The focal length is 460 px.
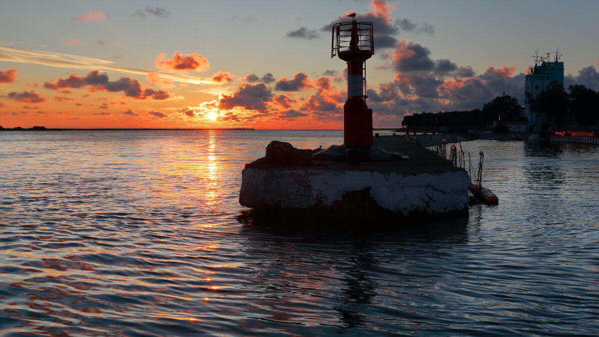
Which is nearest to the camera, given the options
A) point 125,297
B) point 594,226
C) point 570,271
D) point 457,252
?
point 125,297

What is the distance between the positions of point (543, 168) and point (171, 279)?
125 feet

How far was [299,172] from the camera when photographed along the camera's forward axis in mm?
15727

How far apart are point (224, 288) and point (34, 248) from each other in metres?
6.31

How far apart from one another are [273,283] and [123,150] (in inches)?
2938

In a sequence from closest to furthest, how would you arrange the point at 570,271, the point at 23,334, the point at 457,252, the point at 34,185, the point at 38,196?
the point at 23,334, the point at 570,271, the point at 457,252, the point at 38,196, the point at 34,185

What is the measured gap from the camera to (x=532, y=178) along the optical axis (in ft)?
102

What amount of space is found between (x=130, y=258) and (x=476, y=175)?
2808 centimetres

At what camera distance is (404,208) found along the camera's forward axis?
15.3 m

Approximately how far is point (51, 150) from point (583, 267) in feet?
264

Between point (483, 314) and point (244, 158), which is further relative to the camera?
point (244, 158)

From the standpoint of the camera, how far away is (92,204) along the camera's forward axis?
19953 millimetres

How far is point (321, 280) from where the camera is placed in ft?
30.6

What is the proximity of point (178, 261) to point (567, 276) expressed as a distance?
27.6 feet

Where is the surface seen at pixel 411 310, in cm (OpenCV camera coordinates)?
(183, 233, 759)

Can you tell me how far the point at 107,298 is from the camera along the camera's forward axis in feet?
26.2

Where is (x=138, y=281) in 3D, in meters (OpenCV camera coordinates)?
(-3.15, 2.22, 9.02)

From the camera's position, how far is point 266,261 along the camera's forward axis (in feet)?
36.0

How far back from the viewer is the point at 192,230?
14773mm

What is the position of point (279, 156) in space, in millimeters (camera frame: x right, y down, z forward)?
(-750, -435, 17125)

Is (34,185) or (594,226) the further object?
(34,185)

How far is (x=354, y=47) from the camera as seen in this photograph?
69.2 ft

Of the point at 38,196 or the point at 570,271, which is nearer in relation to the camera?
the point at 570,271
